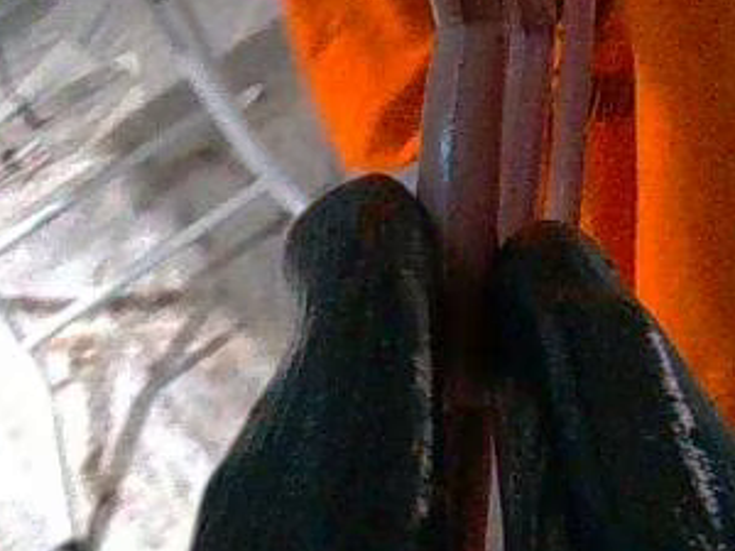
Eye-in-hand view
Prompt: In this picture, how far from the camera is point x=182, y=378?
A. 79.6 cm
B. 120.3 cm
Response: B

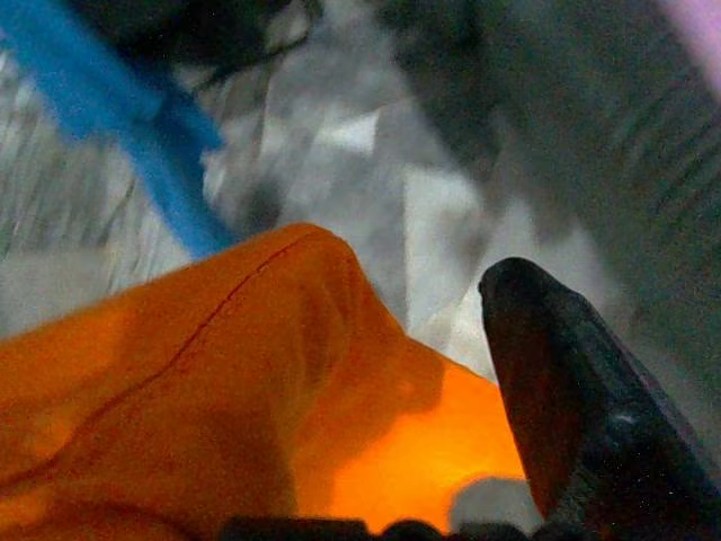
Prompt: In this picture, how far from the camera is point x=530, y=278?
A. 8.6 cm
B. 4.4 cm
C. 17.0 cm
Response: A

